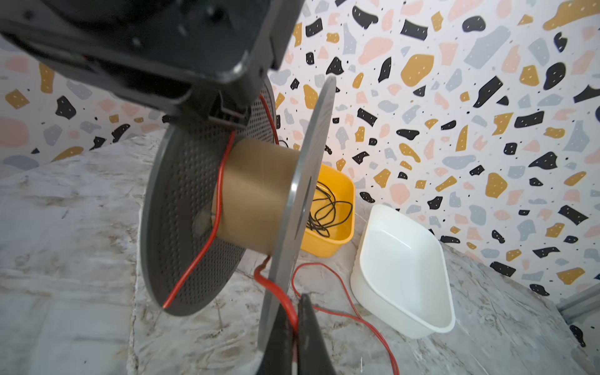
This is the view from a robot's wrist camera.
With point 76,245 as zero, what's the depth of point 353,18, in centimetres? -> about 17.1 cm
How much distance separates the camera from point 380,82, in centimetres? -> about 50.4 cm
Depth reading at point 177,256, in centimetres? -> about 11.8 cm
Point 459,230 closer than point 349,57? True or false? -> false
